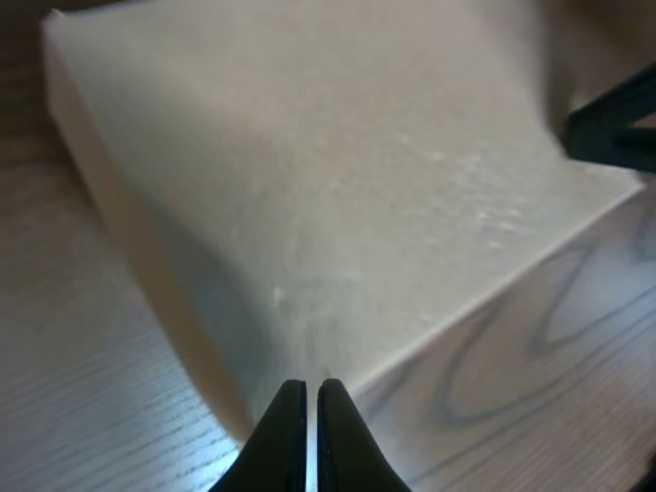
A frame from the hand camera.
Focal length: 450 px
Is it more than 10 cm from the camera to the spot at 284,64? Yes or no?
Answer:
Yes
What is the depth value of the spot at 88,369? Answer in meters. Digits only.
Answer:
0.212
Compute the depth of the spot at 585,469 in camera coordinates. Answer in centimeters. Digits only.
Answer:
34.9
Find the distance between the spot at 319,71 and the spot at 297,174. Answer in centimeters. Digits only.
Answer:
4.1
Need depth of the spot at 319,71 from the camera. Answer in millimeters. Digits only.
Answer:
158
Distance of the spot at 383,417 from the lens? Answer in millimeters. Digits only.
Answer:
279
